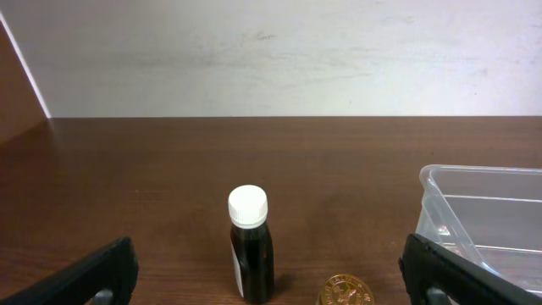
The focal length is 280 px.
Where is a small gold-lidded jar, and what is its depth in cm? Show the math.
Location: (345, 291)
Opposite edges: (321, 289), (369, 289)
Apparent size = 369 - 321 = 48 px
Physical size ≈ 3.6 cm
Depth = focal length × physical size / apparent size = 280 × 3.6 / 48 = 21.0 cm
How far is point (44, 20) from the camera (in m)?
0.54
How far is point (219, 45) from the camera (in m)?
0.55
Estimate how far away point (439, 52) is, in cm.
54.6
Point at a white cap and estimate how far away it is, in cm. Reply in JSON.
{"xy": [248, 206], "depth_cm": 20.3}
